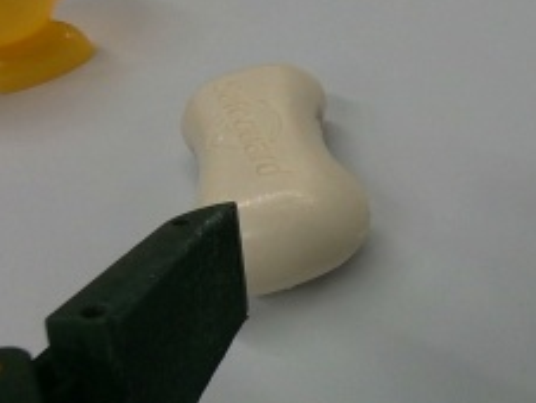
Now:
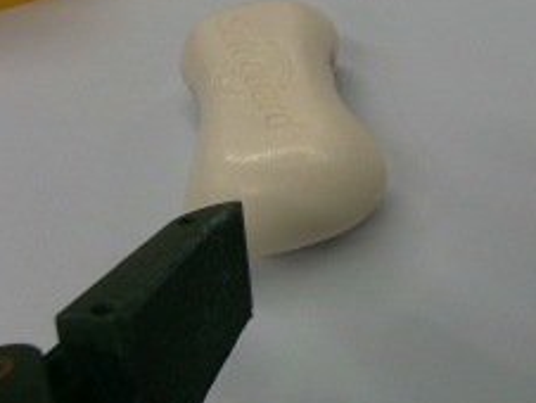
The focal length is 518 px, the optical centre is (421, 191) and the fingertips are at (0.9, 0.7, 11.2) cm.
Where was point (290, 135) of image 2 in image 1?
[279, 181]
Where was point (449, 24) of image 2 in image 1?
[432, 81]
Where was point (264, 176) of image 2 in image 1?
[255, 219]
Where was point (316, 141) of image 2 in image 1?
[303, 185]
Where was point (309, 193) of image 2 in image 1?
[297, 232]
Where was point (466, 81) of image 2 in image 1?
[449, 130]
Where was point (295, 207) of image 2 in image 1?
[284, 246]
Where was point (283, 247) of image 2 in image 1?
[275, 286]
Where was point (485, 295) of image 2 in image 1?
[473, 324]
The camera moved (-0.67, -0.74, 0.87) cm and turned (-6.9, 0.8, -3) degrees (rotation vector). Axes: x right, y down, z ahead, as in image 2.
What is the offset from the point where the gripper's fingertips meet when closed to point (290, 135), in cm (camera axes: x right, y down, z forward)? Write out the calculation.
Same point in image 1: (279, 181)
Lens distortion: small
Without the rotation = (279, 181) rotated by (6.9, -0.8, 3) degrees = (272, 110)
Parallax in y = 110 − 135 = -25 px
Pixels from centre = 110 − 191 = -81 px
Depth = (focal length × move down − pixels from centre × move ahead) / parallax = (518 × (-0.74) − (-81) × 0.87) / (-25) = (-383.32 − (-70.47)) / (-25) = -312.85 / (-25) = 12.5 cm
Right of the camera = (x − centre x) × depth / focal length = (290 − 421) × 12.5 / 518 = -3.2 cm
Down from the camera = (y − centre y) × depth / focal length = (135 − 191) × 12.5 / 518 = -1.4 cm
From the fingertips = (right, down, depth) − fingertips = (-3.2, -1.4, 12.5) − (0.9, 0.7, 11.2) = (-4.1, -2.1, 1.3) cm
Between the fingers? no
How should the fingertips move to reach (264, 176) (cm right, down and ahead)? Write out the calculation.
Same point in image 1: (255, 219)
Lens distortion: small
Without the rotation = (255, 219) rotated by (6.9, -0.8, 3) degrees = (247, 148)
Parallax in y = 148 − 176 = -28 px
Pixels from centre = 148 − 191 = -43 px
Depth = (focal length × move down − pixels from centre × move ahead) / parallax = (518 × (-0.74) − (-43) × 0.87) / (-28) = (-383.32 − (-37.41)) / (-28) = -345.91 / (-28) = 12.4 cm
Right of the camera = (x − centre x) × depth / focal length = (264 − 421) × 12.4 / 518 = -3.8 cm
Down from the camera = (y − centre y) × depth / focal length = (176 − 191) × 12.4 / 518 = -0.4 cm
From the fingertips = (right, down, depth) − fingertips = (-3.8, -0.4, 12.4) − (0.9, 0.7, 11.2) = (-4.7, -1.1, 1.2) cm
Between the fingers? maybe
